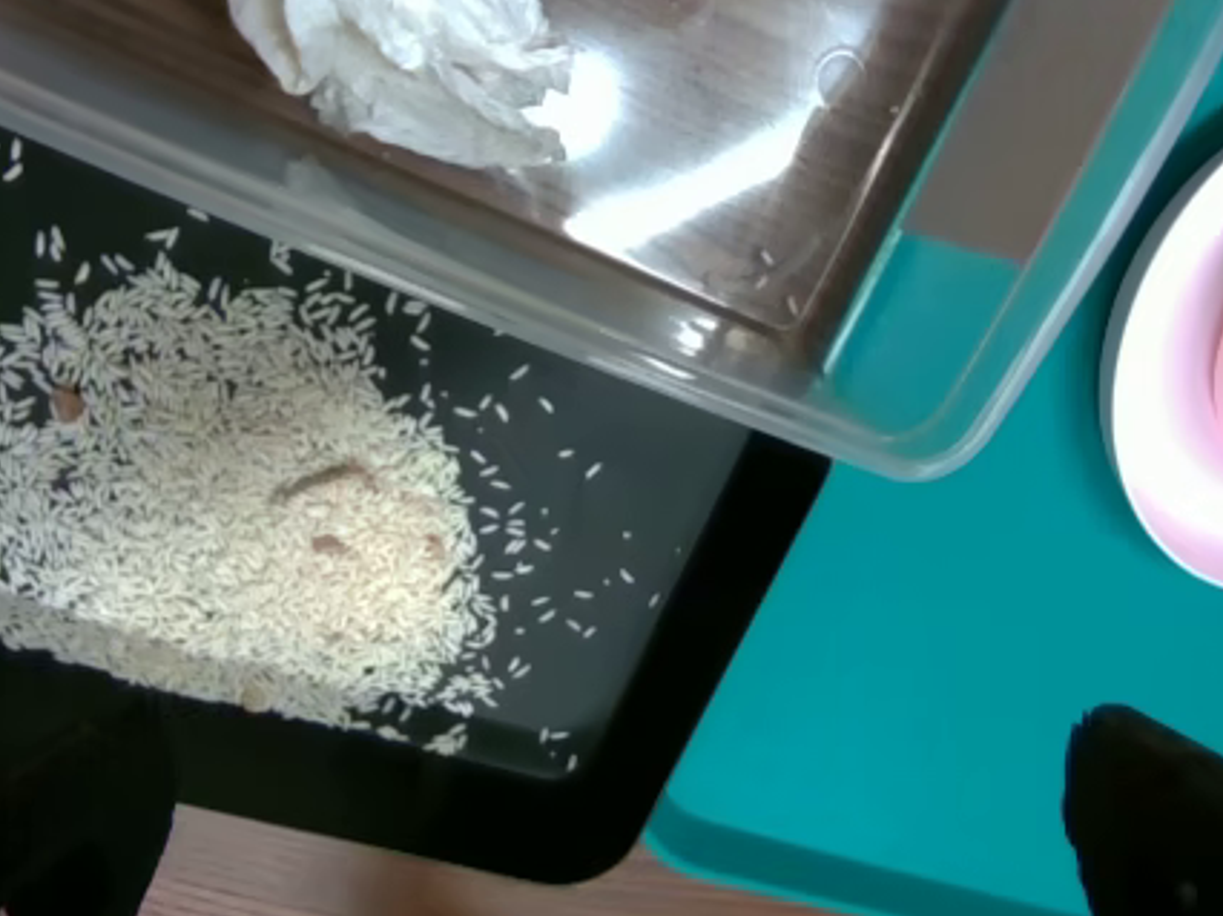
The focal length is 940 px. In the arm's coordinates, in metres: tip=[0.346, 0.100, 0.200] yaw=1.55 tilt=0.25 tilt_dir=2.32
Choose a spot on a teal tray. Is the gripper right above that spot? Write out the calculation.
Teal tray: at (983, 610)
Spot straight below the gripper: (504, 336)
Error right in the image ≈ 0.177 m
Error up in the image ≈ -0.109 m
Image right, in the arm's axes = (cos(yaw), sin(yaw)) = (cos(1.55), sin(1.55)) = (0.021, 1.000)
Image up, in the arm's axes = (-sin(yaw), cos(yaw)) = (-1.000, 0.021)
Move = error right · image right + error up · image up = 0.177 · (0.021, 1.000) + (-0.109) · (-1.000, 0.021) = (0.113, 0.175) m
New position = tip + move = (0.346, 0.100) + (0.113, 0.175) = (0.459, 0.275) m
Length of the move = √(0.113² + 0.175²) = 0.208 m
Lined up (within 0.02 m)? 0.208 ≥ 0.02, so no
